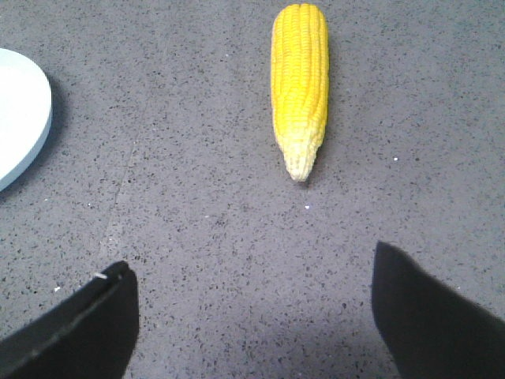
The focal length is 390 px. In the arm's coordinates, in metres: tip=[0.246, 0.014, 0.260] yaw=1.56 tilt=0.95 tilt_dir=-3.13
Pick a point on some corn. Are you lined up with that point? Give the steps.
Corn: pixel (301, 88)
Spot straight below the gripper: (267, 369)
Gap right in the image ~ 0.033 m
Gap up in the image ~ 0.190 m
Image right, in the arm's axes = (cos(yaw), sin(yaw)) = (cos(1.56), sin(1.56)) = (0.011, 1.000)
Image up, in the arm's axes = (-sin(yaw), cos(yaw)) = (-1.000, 0.011)
Move = gap right * image right + gap up * image up = 0.033 * (0.011, 1.000) + 0.190 * (-1.000, 0.011) = (-0.190, 0.035) m
Goal = tip + move = (0.246, 0.014) + (-0.190, 0.035) = (0.056, 0.049) m
Length of the move = sqrt((-0.190)**2 + 0.035**2) = 0.193 m
Lined up (within 0.02 m)? 0.193 >= 0.02, so no
